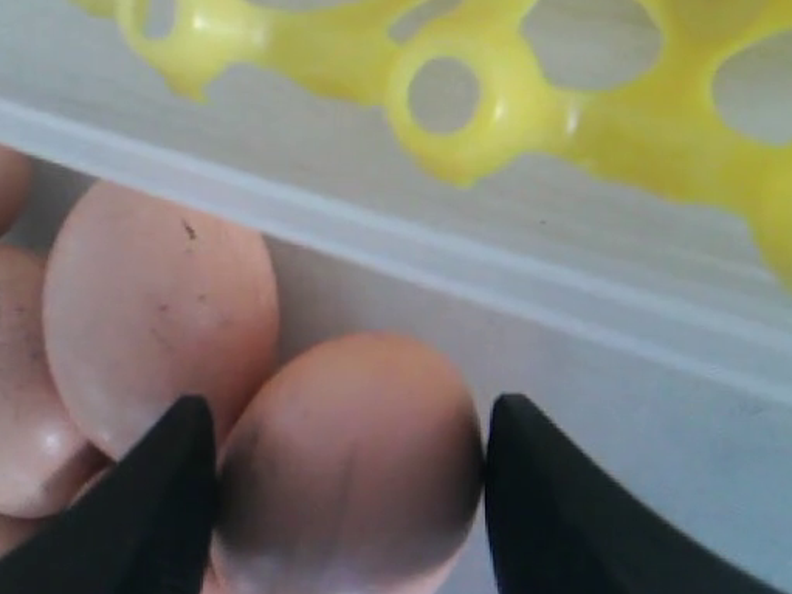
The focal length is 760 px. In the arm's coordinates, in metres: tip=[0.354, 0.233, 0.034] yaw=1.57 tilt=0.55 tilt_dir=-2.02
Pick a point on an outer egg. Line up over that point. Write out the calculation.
Outer egg: pixel (343, 481)
Where the gripper would land: (353, 450)
Gap right in the image ≈ 0.004 m
Gap up in the image ≈ 0.000 m
Image right, in the arm's axes = (cos(yaw), sin(yaw)) = (cos(1.57), sin(1.57)) = (0.001, 1.000)
Image up, in the arm's axes = (-sin(yaw), cos(yaw)) = (-1.000, 0.001)
Move = gap right × image right + gap up × image up = 0.004 × (0.001, 1.000) + 0.000 × (-1.000, 0.001) = (0.000, 0.004) m
Target = tip + move = (0.354, 0.233) + (0.000, 0.004) = (0.354, 0.237) m
Distance to move = √(0.000² + 0.004²) = 0.004 m
Lined up already (within 0.02 m)? 0.004 < 0.02, so yes
